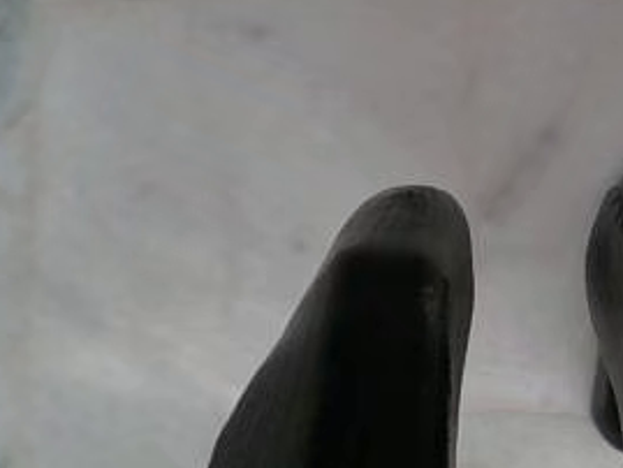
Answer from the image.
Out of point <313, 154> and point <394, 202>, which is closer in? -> Point <394, 202>
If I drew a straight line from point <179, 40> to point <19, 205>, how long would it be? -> 18 centimetres
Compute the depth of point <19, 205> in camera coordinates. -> 77 centimetres
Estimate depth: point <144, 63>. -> 74 centimetres
